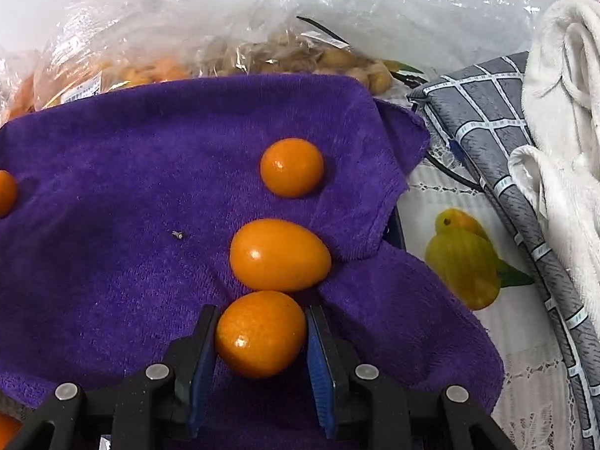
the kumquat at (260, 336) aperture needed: 1.3 inches
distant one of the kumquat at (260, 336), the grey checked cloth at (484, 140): the grey checked cloth
